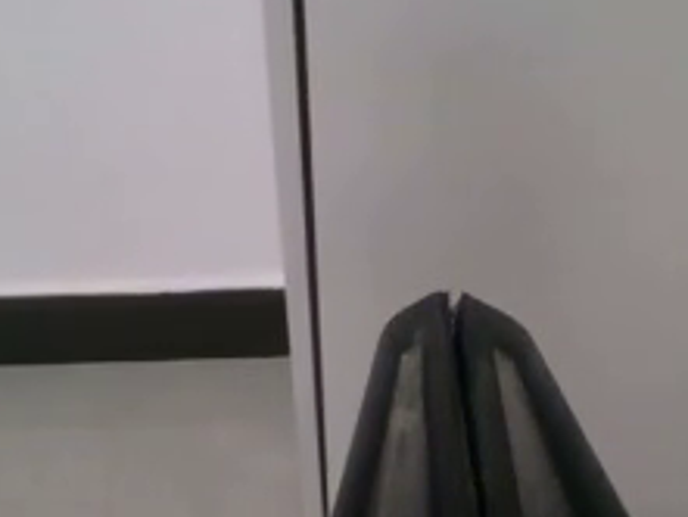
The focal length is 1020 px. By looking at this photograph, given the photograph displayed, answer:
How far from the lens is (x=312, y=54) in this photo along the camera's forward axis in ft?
1.062

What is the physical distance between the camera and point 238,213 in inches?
27.39

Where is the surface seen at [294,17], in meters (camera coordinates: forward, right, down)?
(0.314, -0.015, -0.072)

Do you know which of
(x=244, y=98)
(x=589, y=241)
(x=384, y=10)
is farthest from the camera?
(x=244, y=98)

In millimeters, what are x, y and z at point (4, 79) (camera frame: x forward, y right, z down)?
(626, -204, -106)

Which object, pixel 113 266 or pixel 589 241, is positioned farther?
pixel 113 266

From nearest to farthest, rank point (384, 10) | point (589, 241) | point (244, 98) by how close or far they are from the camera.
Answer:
point (384, 10) → point (589, 241) → point (244, 98)

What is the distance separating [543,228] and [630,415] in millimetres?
133

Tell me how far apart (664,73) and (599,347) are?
0.134 metres

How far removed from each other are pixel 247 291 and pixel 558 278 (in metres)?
0.374

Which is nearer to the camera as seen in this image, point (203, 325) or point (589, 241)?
point (589, 241)

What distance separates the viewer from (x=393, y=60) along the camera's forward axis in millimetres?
327

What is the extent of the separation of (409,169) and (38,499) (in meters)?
0.456

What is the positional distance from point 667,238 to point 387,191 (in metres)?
0.111

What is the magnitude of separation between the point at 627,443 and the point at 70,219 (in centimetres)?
40.5

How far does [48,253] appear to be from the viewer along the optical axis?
0.711 metres

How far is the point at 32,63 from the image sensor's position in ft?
2.036

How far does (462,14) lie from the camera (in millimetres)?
318

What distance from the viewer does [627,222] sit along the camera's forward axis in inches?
14.92

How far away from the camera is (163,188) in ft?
2.233

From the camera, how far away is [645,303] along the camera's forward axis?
40.8 centimetres

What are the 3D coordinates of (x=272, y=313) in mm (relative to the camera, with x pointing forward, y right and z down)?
(751, -53, 41)
